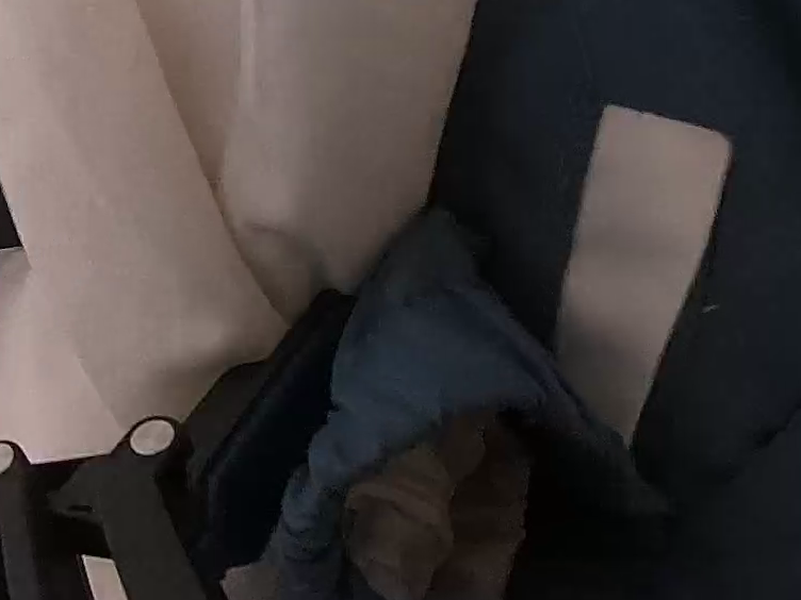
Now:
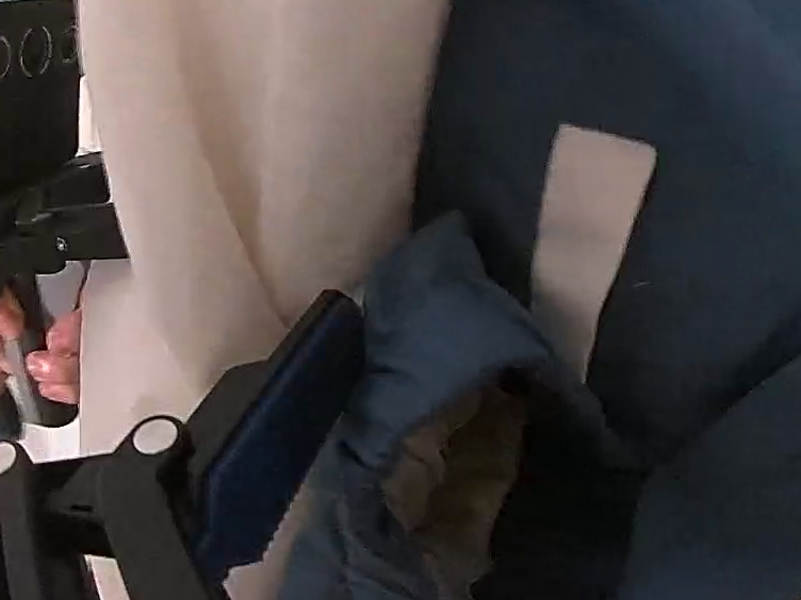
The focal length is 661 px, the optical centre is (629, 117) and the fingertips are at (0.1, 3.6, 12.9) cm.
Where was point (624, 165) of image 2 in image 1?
[686, 156]
